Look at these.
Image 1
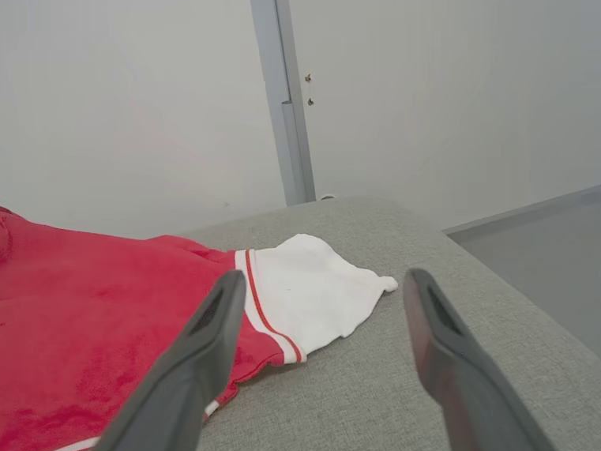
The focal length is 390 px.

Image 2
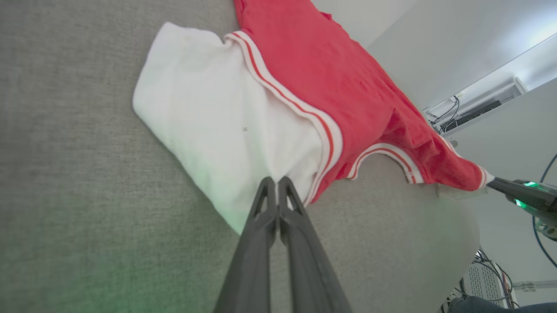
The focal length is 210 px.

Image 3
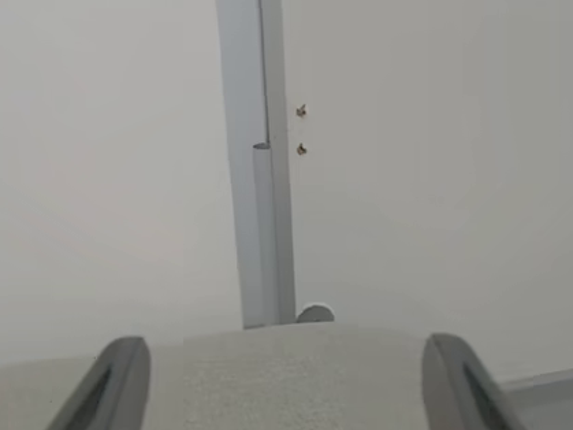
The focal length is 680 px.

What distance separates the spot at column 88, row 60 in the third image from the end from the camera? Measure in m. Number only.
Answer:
0.501
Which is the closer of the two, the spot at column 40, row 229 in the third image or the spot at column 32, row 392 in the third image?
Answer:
spot at column 32, row 392 in the third image
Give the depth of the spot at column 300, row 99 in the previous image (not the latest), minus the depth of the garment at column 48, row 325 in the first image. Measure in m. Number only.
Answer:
-0.161
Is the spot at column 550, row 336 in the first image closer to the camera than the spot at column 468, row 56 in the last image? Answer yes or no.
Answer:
Yes
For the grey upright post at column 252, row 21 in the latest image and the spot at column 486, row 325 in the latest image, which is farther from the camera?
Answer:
spot at column 486, row 325 in the latest image
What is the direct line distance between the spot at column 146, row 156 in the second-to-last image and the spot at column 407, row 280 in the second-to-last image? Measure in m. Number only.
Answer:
0.244
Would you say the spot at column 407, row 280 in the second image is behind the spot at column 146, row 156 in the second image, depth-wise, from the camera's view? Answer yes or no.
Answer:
Yes
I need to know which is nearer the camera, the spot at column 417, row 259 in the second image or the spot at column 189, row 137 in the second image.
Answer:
spot at column 189, row 137 in the second image
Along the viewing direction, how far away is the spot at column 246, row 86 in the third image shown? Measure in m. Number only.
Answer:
0.652
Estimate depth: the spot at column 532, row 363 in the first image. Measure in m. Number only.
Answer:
0.251
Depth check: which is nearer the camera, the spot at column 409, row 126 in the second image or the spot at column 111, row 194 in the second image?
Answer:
spot at column 111, row 194 in the second image
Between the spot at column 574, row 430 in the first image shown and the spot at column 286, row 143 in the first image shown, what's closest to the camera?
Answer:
spot at column 574, row 430 in the first image shown
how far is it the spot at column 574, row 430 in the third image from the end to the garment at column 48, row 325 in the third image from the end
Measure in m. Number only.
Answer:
0.358
